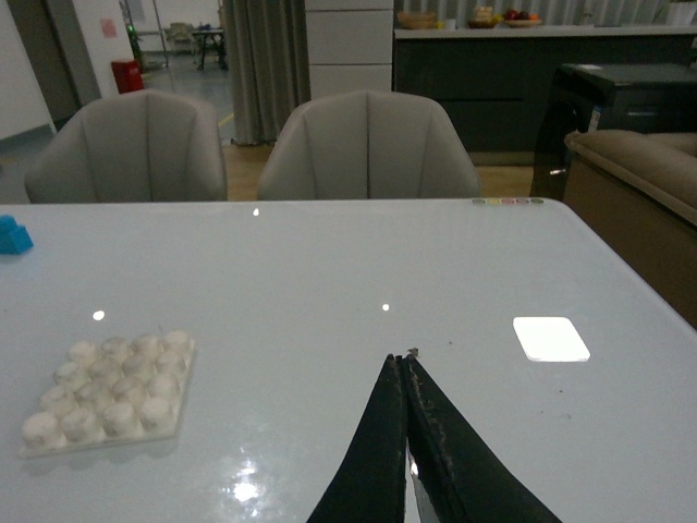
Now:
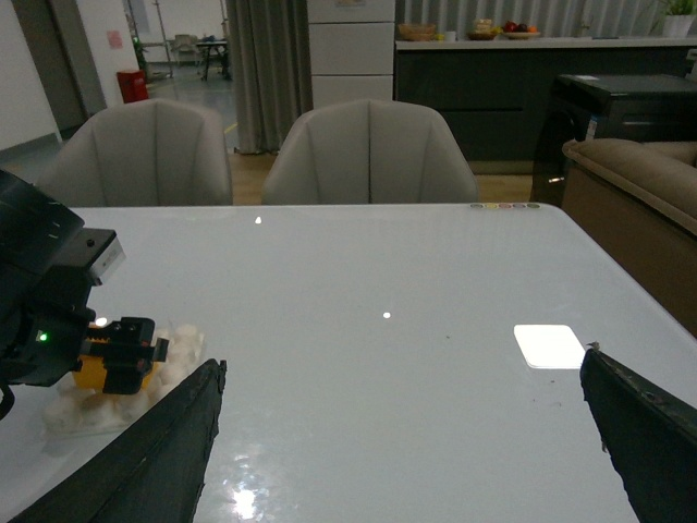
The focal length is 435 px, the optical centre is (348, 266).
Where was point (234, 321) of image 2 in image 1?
[227, 326]
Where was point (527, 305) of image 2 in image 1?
[532, 307]
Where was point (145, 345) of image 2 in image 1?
moved
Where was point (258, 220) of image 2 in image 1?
[255, 214]
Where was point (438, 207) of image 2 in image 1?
[439, 202]
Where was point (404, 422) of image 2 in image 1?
hidden
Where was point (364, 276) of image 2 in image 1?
[362, 276]
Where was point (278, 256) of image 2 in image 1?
[273, 255]
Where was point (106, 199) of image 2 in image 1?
[97, 195]
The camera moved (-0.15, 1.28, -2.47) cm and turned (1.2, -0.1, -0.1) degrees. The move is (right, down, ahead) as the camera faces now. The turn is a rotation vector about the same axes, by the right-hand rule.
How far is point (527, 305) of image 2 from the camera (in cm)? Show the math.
Same point in image 1: (532, 307)
Lens distortion: small
With the camera's turn undone = (532, 307) rotated by (-1.2, 0.1, 0.1) degrees = (533, 317)
Shift in y = 317 − 305 = 12 px
Pixels from centre = 317 − 266 = 51 px
Depth = (focal length × move down − pixels from centre × move ahead) ÷ shift = (435 × 1.28 − 51 × (-2.47)) ÷ 12 = (556.8 − (-125.97)) ÷ 12 = 682.77 ÷ 12 = 56.9 cm
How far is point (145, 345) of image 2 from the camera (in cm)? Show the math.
Same point in image 1: it moved, so can't triangulate
Depth by eye ≈ 35.7 cm
